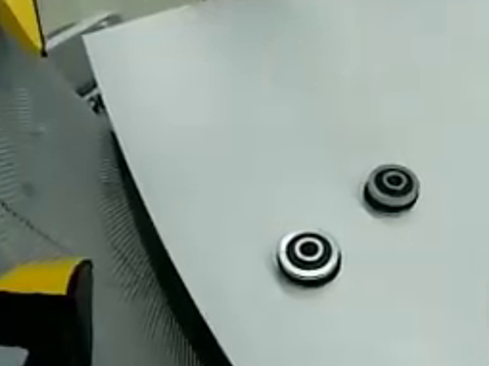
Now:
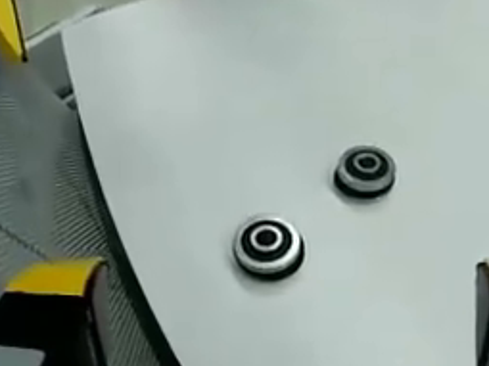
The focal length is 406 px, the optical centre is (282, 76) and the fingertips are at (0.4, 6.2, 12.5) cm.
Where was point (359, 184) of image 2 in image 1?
[388, 200]
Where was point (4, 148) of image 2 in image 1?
[33, 147]
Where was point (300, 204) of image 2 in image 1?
[332, 217]
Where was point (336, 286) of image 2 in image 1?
[369, 294]
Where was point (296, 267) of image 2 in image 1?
[334, 275]
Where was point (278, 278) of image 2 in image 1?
[318, 285]
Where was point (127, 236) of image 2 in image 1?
[172, 244]
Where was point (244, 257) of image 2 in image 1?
[288, 266]
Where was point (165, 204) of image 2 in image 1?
[207, 215]
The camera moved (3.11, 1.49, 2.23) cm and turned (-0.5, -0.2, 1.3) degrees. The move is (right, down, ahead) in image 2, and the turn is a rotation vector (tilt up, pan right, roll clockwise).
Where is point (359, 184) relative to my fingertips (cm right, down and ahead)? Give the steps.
Same point in image 1: (388, 200)
Lens distortion: too large to triangulate
Depth ≈ 27.0 cm
Right of the camera ≈ 5.3 cm
Down from the camera ≈ 7.5 cm
Offset = (right, down, depth) − fingertips = (5.3, 7.5, 27.0) − (0.4, 6.2, 12.5) = (4.9, 1.3, 14.5) cm
Between the fingers? no
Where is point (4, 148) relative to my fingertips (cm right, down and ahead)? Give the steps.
Same point in image 1: (33, 147)
Lens distortion: too large to triangulate
Depth ≈ 24.0 cm
Right of the camera ≈ -20.1 cm
Down from the camera ≈ 5.2 cm
Offset = (right, down, depth) − fingertips = (-20.1, 5.2, 24.0) − (0.4, 6.2, 12.5) = (-20.5, -1.0, 11.5) cm
Between the fingers? no
